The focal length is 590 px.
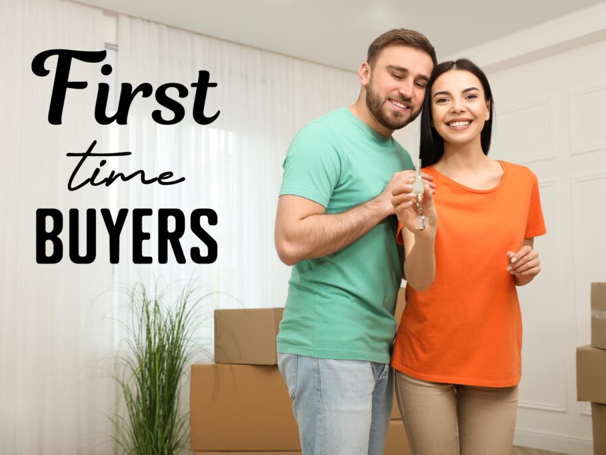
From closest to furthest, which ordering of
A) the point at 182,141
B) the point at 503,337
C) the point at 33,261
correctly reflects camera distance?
the point at 503,337, the point at 33,261, the point at 182,141

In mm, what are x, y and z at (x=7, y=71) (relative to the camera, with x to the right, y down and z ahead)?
(-1666, -878, 3311)

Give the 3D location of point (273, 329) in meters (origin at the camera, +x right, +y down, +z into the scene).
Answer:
(-0.14, 0.50, 2.87)

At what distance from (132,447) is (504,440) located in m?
2.64

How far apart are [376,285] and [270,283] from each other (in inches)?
115

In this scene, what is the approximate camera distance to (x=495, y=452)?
1322mm

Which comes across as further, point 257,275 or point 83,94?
point 257,275

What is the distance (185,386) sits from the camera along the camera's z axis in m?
3.73

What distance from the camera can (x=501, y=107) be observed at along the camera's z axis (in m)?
4.39

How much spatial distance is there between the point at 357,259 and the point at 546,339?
10.3 feet

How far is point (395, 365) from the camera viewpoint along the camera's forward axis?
1377mm

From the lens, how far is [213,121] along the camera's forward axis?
404cm

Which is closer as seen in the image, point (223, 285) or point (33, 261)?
point (33, 261)

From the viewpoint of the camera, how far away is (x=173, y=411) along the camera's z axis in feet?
10.3

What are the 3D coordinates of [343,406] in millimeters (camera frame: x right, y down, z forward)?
(85, 381, 1265)

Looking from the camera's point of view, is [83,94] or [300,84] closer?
[83,94]

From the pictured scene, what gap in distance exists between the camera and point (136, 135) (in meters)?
3.72

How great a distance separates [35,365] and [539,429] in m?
3.21

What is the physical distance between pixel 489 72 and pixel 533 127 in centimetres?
57

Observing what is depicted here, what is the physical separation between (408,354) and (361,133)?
1.76 ft

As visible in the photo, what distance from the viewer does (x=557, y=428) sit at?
12.8ft

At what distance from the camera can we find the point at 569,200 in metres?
3.96

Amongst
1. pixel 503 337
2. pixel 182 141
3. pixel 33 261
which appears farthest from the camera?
pixel 182 141
